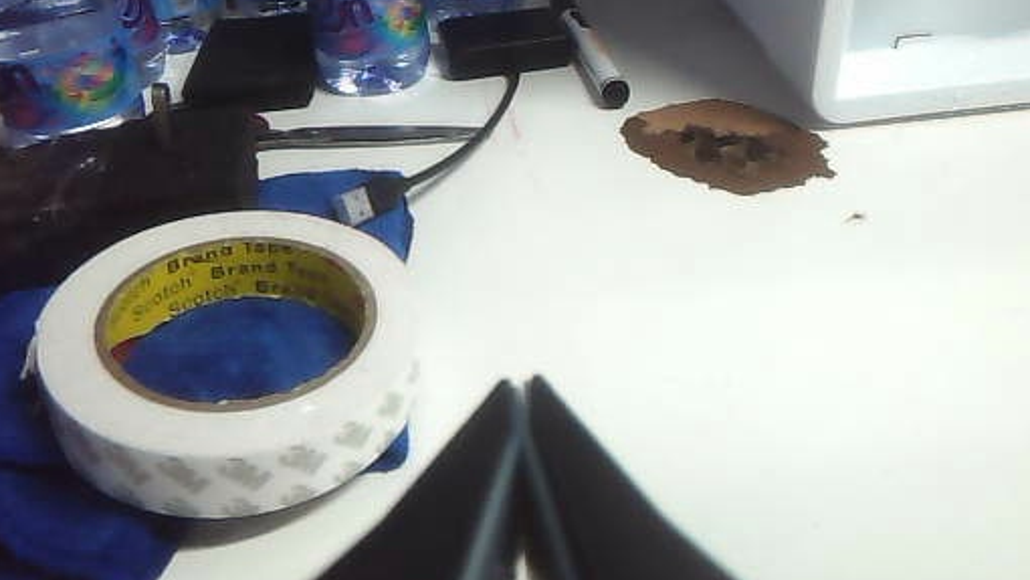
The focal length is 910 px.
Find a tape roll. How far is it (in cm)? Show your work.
Location: (229, 459)
Edges: (43, 388), (410, 342)
Span in the image = sqrt((410 - 43)^2 + (388 - 342)^2) = 370 px
True span ≈ 11.6 cm
Distance from the camera = focal length * true span / span in the image = 910 * 11.6 / 370 = 28.5 cm
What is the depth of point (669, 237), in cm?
41.3
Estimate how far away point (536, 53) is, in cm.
57.3
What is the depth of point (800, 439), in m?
0.313
